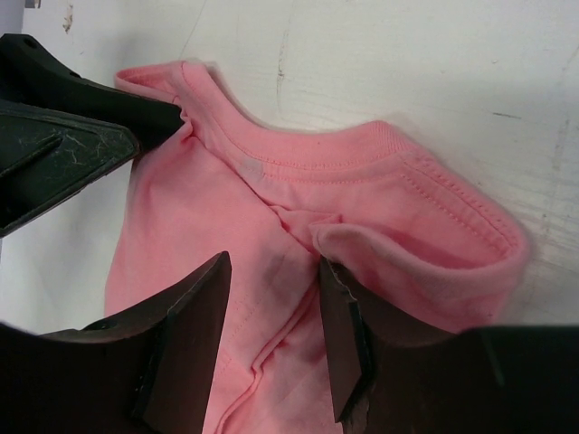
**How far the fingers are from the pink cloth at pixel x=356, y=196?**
Approximately 44 millimetres.

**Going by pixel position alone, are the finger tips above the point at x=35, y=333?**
Yes.

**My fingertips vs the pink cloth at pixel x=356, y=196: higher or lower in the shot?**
Lower.

